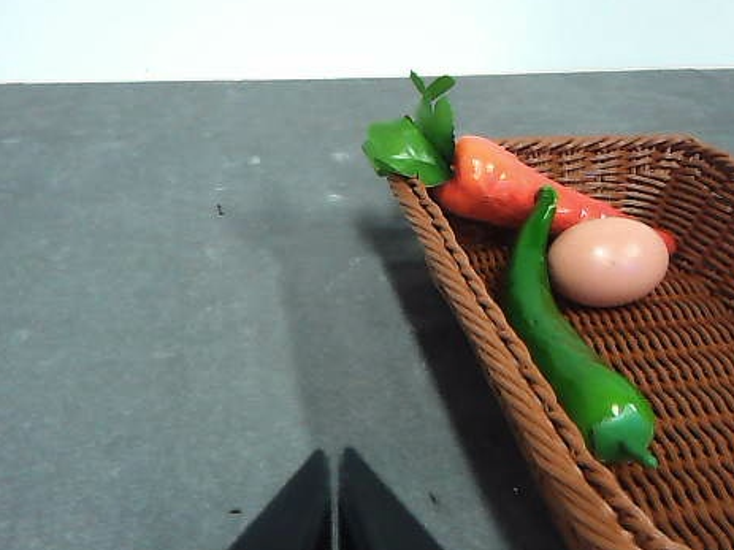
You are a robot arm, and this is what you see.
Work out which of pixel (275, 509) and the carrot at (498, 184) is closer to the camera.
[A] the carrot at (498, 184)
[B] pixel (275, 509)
[B]
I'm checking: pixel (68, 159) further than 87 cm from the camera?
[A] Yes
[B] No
[B]
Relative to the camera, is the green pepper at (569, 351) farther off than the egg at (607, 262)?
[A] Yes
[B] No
[B]
